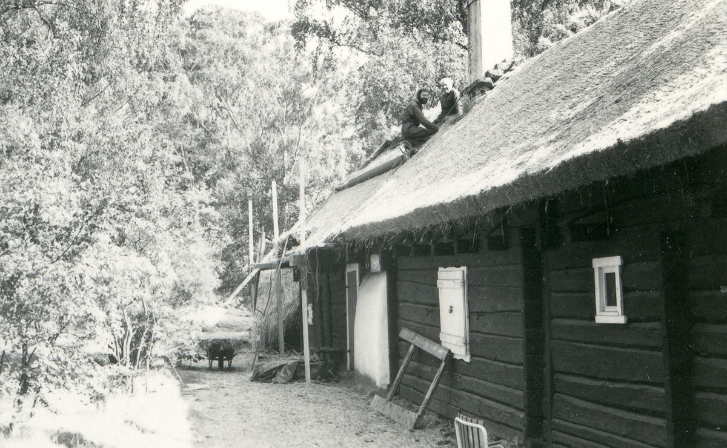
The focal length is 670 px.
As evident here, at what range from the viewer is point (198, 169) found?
32219mm

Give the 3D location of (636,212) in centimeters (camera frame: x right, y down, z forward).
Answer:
(201, -8, 491)

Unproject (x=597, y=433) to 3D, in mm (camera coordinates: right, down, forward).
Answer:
(1841, 1654, 5246)

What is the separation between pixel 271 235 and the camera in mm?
31406

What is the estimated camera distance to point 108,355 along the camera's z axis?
10641 millimetres

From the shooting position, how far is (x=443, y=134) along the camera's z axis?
10.4 metres

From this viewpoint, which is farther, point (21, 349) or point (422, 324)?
point (422, 324)

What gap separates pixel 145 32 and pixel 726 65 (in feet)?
53.5

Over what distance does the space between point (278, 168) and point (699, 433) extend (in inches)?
1020

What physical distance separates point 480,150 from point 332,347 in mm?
6216

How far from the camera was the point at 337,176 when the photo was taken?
1201 inches

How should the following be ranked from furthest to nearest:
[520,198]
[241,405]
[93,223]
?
[241,405]
[93,223]
[520,198]

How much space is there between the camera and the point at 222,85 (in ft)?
103

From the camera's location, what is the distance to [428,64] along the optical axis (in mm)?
18922

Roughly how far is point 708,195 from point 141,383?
832cm

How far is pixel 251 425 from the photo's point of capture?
8.19m

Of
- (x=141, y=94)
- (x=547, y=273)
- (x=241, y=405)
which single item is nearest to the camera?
(x=547, y=273)

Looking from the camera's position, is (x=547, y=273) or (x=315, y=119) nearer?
(x=547, y=273)

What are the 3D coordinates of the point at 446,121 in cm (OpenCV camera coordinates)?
(140, -171, 1116)

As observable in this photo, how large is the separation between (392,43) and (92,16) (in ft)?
26.4

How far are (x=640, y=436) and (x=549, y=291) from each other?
1.56 metres

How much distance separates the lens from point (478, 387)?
7074 mm
